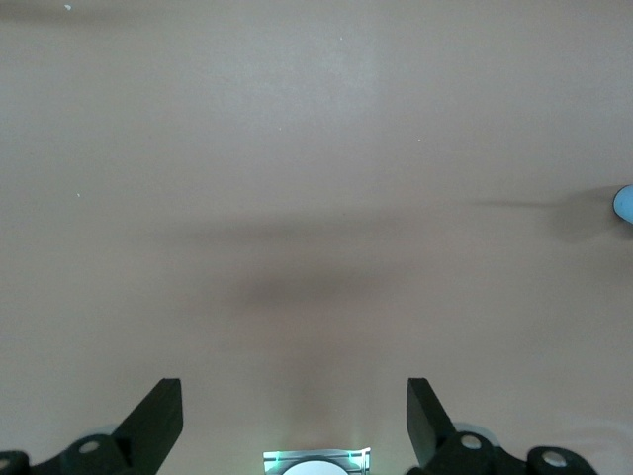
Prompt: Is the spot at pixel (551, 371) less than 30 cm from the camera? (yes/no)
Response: No.

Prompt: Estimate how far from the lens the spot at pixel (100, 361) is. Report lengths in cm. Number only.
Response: 63.6

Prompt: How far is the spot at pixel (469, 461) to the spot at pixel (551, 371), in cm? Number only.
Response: 71.4

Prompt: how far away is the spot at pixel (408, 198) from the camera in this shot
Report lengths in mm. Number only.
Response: 577

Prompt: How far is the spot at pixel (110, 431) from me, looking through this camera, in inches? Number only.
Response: 26.6

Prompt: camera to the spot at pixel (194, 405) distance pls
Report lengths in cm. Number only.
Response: 66.8

